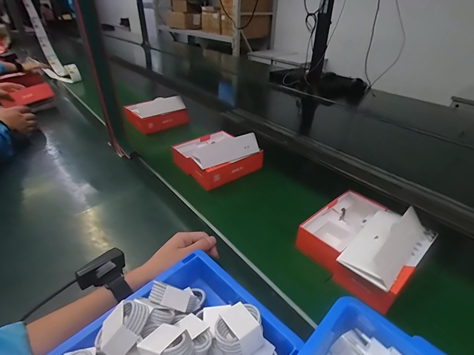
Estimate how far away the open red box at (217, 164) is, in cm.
74.2
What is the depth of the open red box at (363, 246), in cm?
49.5
